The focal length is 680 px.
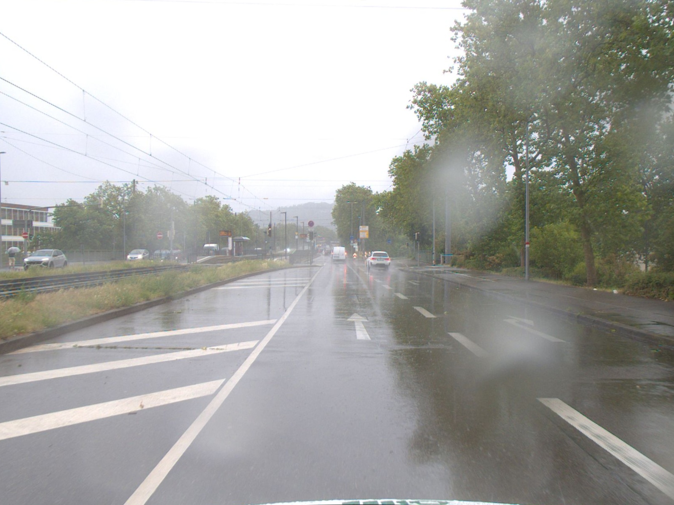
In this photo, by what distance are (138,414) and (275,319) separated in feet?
27.6

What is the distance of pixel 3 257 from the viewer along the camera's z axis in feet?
209

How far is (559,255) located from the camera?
33311 mm

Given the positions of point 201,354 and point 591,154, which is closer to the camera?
point 201,354

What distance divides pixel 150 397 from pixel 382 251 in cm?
4815

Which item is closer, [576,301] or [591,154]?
[576,301]

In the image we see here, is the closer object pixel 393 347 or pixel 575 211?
pixel 393 347

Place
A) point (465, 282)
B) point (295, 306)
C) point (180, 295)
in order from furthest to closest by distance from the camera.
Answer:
point (465, 282) > point (180, 295) > point (295, 306)

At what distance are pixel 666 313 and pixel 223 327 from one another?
32.3 feet

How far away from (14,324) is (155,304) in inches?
277

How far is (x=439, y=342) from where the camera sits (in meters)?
11.4

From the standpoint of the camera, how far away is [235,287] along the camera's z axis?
25.9 m

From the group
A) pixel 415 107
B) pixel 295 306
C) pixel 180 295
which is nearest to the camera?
pixel 295 306

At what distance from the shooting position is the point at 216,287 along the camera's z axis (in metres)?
25.4

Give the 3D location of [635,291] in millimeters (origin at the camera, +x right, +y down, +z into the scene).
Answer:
(9521, 1174, 21385)

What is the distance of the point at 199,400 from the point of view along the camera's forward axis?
698 cm

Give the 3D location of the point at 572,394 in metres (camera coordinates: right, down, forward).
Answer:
(2.58, 1.49, 7.38)

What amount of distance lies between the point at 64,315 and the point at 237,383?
6127 mm

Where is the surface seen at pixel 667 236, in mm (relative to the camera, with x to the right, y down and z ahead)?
(10237, -476, 20753)

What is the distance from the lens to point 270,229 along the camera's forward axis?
2419 inches

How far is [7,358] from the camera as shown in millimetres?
9442

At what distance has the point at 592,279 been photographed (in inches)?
1069

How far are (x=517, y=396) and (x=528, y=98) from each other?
67.2ft
